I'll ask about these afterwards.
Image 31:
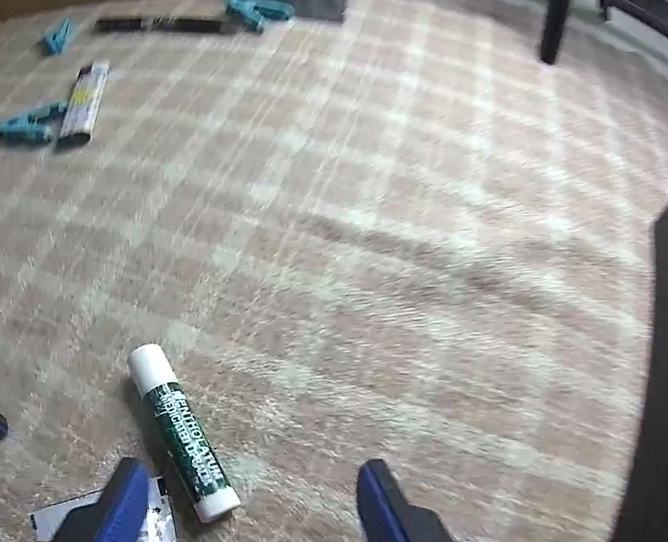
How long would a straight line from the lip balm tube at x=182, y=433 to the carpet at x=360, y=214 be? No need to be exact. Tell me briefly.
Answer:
About 12 cm apart.
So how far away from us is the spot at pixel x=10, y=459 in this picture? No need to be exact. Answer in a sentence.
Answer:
The depth is 14 cm.
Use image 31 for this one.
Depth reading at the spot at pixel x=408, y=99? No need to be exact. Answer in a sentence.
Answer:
That's 25 cm.
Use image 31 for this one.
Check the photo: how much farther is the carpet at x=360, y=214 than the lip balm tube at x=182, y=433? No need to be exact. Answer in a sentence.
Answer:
That's about 7 cm.
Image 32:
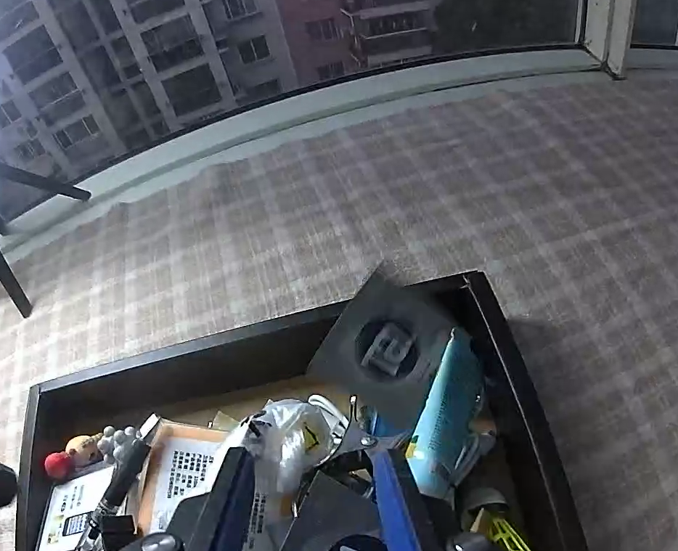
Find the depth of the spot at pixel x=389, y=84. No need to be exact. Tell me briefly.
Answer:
About 53 cm from the camera.
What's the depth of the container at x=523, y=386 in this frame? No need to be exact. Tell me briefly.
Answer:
Estimated at 22 cm.
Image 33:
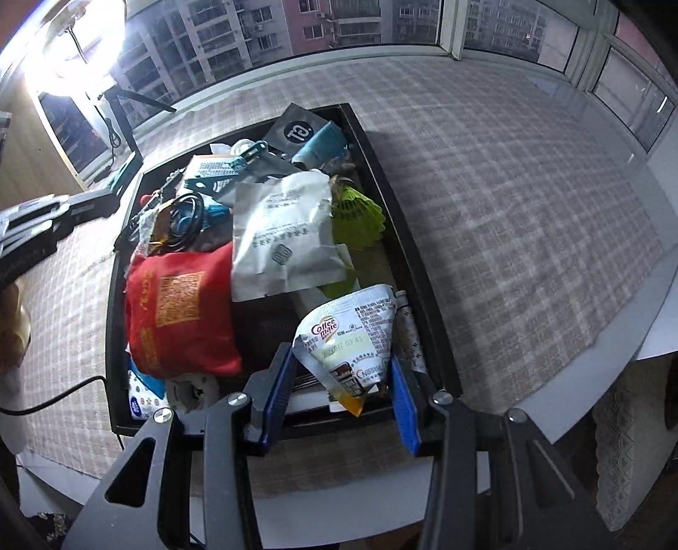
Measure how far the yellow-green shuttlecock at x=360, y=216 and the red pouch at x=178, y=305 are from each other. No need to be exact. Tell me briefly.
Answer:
Around 16 cm, point to point.
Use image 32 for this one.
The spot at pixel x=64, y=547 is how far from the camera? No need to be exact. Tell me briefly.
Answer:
Depth: 19 cm.
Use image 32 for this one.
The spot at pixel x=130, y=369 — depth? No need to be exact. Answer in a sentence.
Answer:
Its depth is about 26 cm.
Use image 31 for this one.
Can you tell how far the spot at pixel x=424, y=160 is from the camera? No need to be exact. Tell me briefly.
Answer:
About 23 cm from the camera.
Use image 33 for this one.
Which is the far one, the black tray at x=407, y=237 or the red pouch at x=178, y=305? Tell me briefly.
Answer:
the black tray
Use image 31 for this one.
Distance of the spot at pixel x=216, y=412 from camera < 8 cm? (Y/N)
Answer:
N
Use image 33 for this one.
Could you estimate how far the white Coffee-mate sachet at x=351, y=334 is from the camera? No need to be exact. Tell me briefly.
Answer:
About 11 cm from the camera.
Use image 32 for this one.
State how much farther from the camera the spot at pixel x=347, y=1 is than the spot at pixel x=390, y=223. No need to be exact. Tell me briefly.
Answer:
15 cm behind.
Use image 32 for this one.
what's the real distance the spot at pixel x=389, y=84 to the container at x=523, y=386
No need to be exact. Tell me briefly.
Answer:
Around 43 cm, point to point.
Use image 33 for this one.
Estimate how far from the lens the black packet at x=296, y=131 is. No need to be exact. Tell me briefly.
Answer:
Maybe 28 cm.
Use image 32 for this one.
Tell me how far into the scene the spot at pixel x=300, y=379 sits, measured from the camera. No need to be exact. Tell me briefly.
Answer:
Depth: 29 cm.
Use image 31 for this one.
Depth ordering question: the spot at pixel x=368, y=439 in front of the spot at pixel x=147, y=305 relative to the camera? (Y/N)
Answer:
Y
